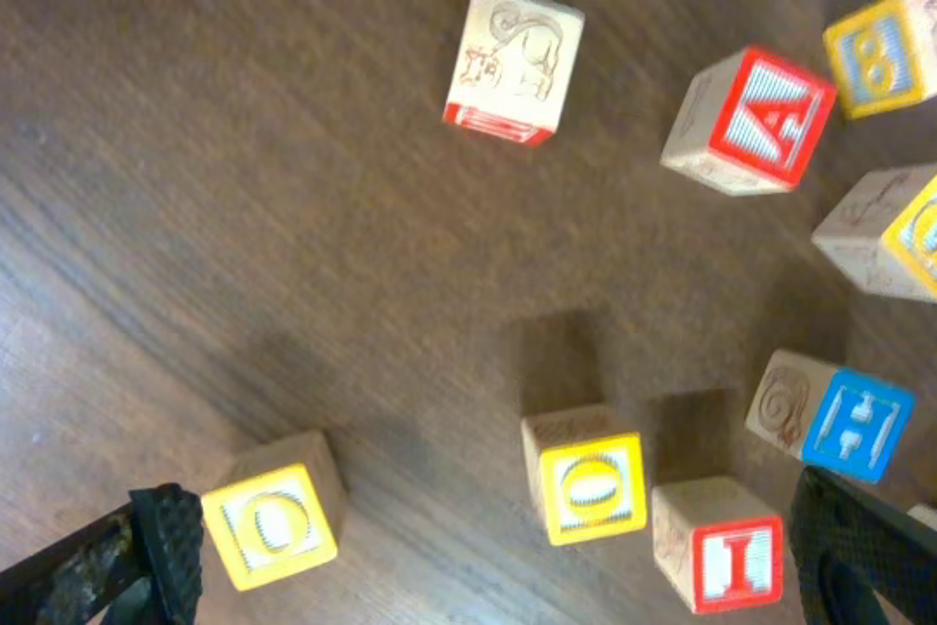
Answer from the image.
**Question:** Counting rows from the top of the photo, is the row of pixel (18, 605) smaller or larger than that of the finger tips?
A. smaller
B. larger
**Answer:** B

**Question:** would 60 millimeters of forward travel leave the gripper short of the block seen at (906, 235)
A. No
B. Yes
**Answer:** B

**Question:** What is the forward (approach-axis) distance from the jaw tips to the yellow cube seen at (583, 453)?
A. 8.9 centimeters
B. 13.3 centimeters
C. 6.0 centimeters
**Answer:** C

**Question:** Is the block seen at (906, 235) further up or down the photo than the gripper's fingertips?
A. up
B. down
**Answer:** A

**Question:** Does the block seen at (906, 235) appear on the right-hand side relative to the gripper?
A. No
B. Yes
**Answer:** B

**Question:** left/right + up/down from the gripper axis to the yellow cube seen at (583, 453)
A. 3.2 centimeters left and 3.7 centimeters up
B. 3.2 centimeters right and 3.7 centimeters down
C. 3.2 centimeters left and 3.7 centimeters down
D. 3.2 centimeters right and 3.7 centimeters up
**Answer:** B

